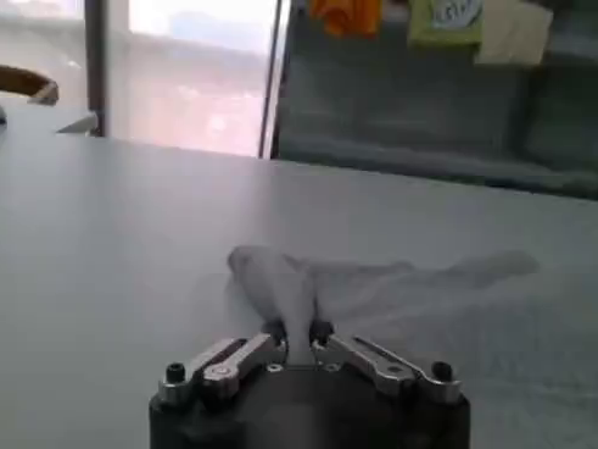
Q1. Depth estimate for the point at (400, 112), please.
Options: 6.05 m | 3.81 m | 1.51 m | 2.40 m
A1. 1.51 m

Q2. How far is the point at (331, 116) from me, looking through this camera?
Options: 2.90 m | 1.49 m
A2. 1.49 m

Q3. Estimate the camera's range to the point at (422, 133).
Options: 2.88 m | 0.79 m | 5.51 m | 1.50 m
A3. 1.50 m

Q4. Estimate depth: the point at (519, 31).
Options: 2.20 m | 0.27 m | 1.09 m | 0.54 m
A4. 1.09 m

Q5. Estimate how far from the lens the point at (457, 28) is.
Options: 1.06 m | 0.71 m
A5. 1.06 m

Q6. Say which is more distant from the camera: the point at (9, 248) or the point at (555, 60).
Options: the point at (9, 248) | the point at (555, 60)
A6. the point at (555, 60)

